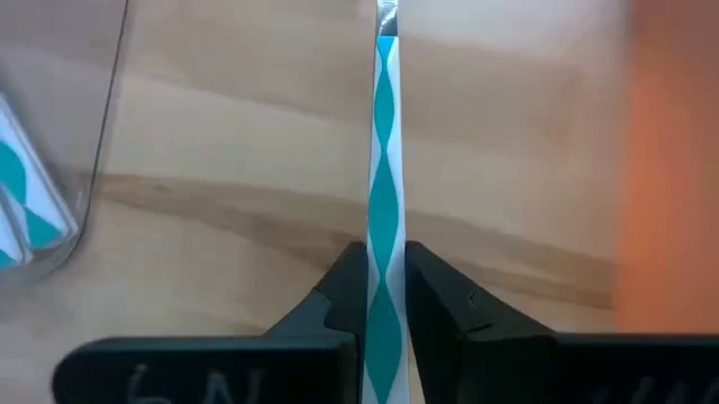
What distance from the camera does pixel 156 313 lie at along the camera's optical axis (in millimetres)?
149

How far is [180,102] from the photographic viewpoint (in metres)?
0.158

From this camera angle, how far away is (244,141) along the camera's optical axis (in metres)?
0.155

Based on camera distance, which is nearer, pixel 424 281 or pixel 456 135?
pixel 424 281

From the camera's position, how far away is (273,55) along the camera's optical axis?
0.159 meters

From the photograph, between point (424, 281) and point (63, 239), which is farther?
point (63, 239)

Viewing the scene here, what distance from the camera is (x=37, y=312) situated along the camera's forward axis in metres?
0.151

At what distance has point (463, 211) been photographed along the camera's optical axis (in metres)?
0.148

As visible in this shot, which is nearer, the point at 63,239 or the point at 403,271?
the point at 403,271

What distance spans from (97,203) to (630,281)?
0.220 meters

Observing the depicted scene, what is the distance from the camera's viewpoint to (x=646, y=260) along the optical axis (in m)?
0.142

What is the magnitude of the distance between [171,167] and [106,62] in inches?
2.29

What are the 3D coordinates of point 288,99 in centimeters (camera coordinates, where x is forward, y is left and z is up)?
(15.6, 3.0, 4.2)

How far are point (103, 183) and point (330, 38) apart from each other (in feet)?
0.380

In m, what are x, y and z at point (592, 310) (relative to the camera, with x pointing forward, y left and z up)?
(0.142, -0.092, -0.044)

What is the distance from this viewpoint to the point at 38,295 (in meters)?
0.151

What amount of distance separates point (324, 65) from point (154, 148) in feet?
0.266

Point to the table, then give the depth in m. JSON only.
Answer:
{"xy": [225, 134], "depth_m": 0.156}
